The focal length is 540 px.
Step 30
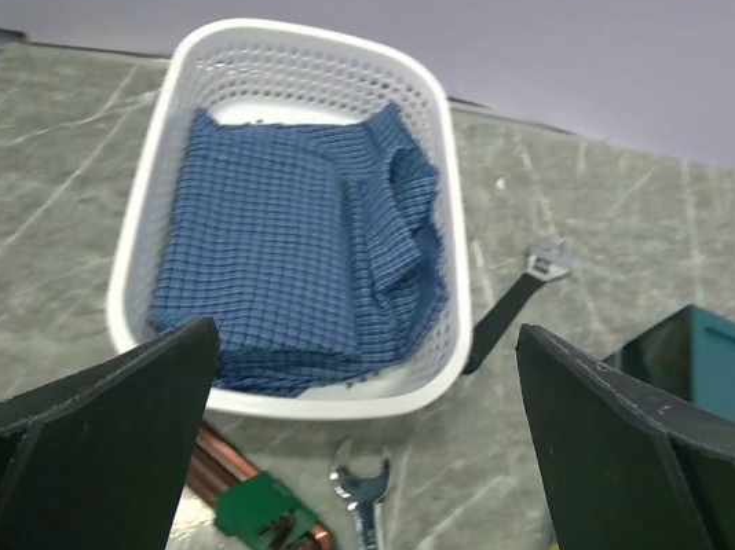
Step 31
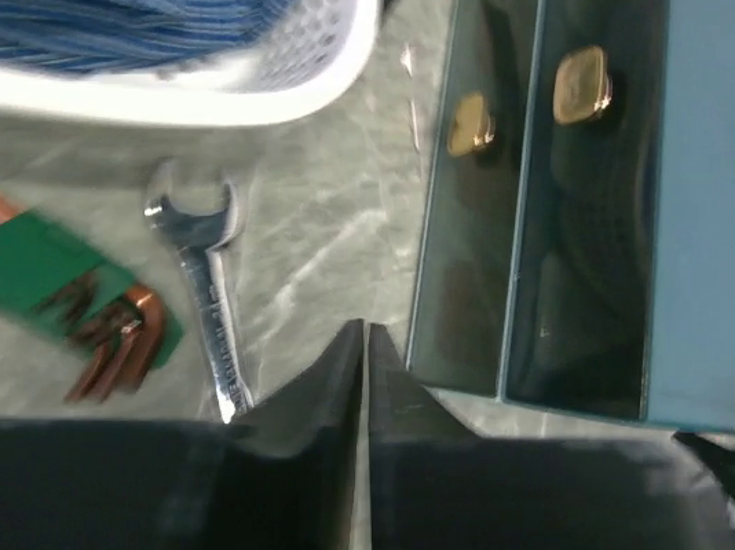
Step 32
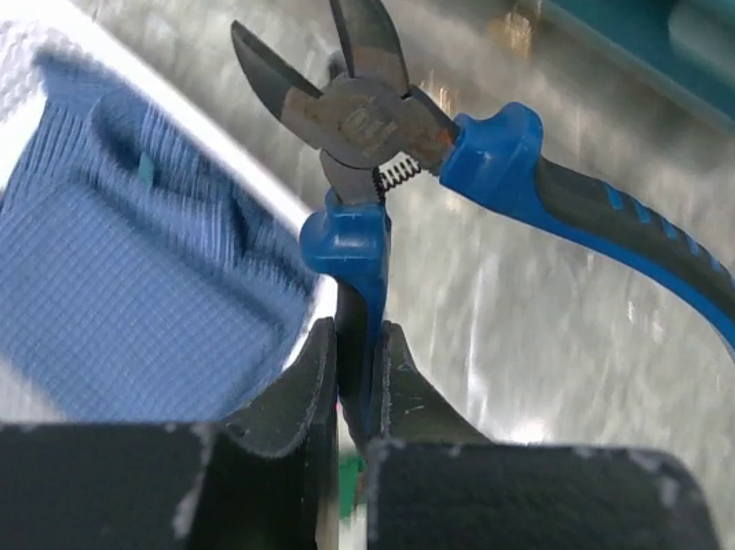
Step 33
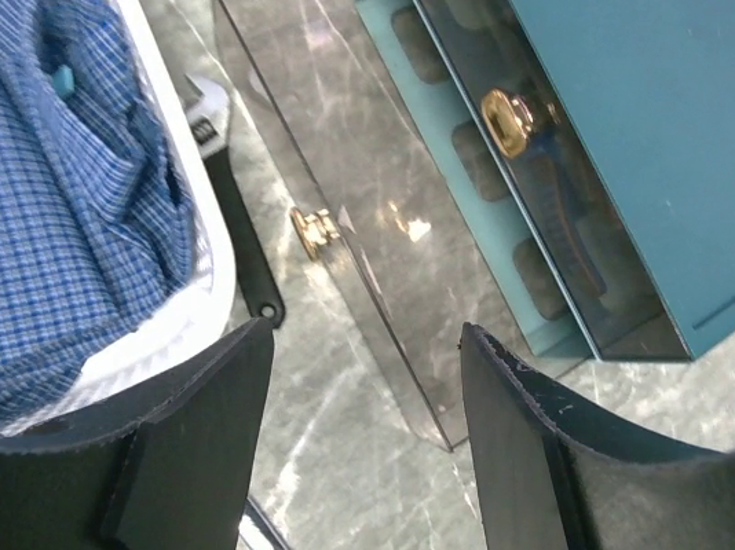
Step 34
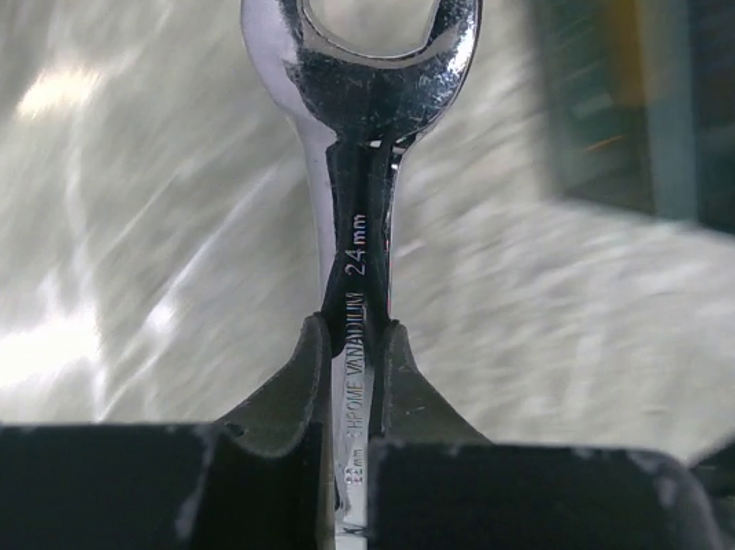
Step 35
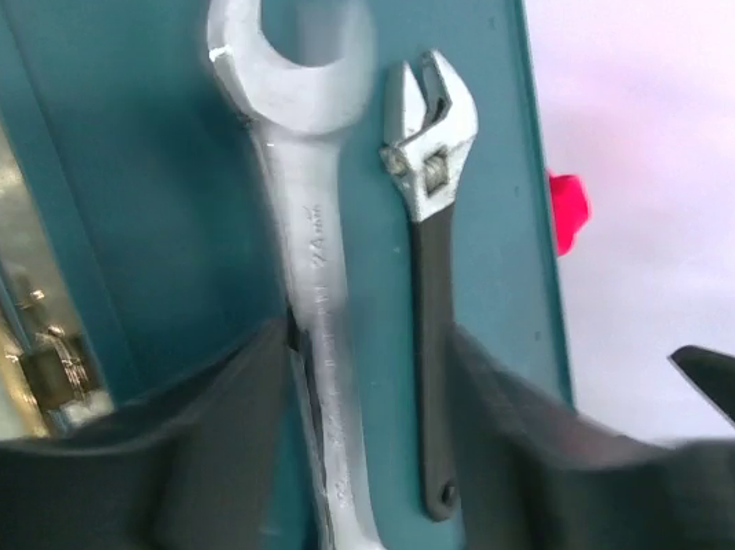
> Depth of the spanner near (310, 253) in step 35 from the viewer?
6.9 inches
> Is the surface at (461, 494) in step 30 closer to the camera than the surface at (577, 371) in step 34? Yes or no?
no
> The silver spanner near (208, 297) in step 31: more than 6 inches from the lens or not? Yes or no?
yes
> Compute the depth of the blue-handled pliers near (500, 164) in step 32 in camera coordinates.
4.2 inches
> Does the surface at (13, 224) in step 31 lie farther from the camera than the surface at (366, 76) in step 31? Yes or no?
no
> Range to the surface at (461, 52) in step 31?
14.9 inches
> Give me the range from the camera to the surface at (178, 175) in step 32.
15.1 inches
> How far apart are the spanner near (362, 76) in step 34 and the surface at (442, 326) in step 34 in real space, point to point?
7.9 inches
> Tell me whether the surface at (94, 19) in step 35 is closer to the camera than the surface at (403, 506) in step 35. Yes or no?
yes
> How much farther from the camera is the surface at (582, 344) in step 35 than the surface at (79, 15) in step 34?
17.3 inches
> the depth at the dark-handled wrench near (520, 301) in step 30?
19.9 inches
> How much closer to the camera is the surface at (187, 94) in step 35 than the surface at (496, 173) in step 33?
11.6 inches
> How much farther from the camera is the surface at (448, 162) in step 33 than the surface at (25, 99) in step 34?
9.2 inches
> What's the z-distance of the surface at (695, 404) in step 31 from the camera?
10.2 inches
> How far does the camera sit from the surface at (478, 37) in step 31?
14.4 inches
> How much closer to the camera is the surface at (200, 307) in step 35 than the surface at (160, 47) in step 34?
2.4 inches
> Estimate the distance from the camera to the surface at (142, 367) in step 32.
14.4 inches
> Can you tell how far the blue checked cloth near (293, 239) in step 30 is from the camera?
16.7 inches
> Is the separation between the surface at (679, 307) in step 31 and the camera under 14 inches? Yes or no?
yes
